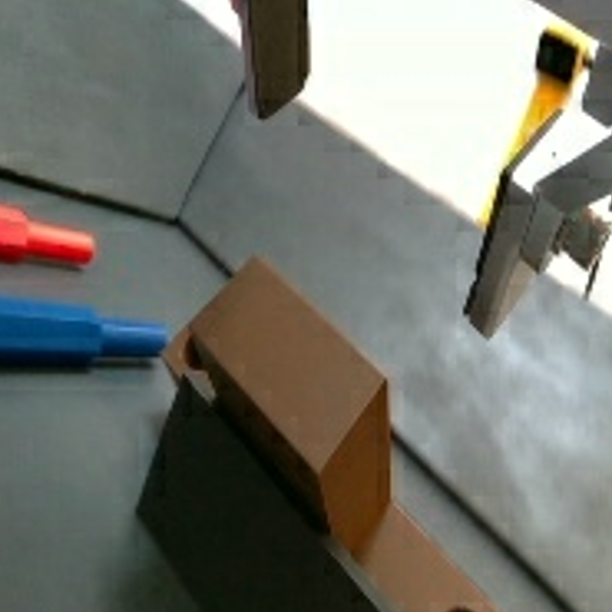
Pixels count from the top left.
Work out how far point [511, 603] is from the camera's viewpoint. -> Estimated at 30.6 cm.
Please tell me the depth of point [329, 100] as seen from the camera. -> It's about 73.8 cm away.
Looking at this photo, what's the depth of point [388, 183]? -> It's about 53.0 cm away.
